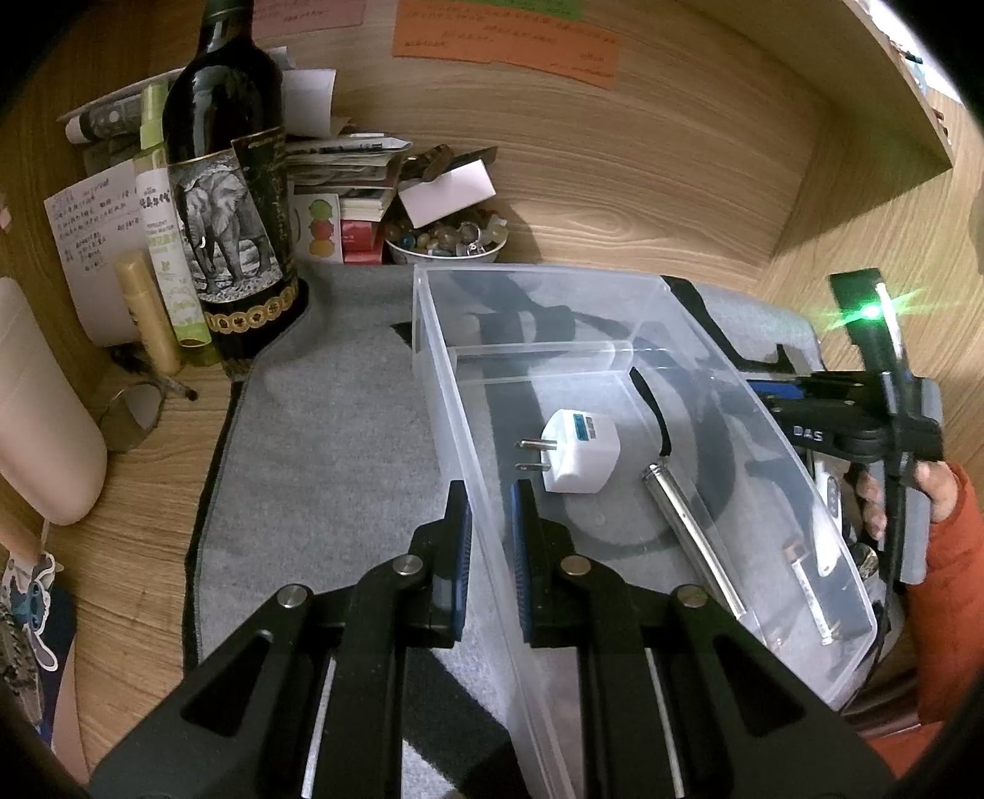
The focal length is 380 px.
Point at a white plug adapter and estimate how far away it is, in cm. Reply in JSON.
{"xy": [579, 445], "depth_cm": 16.9}
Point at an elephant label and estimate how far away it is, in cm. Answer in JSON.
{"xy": [234, 262], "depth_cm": 15.7}
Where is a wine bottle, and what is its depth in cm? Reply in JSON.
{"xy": [244, 203], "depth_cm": 14.1}
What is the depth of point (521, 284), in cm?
20.6
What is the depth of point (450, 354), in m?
0.228
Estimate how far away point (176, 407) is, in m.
0.200
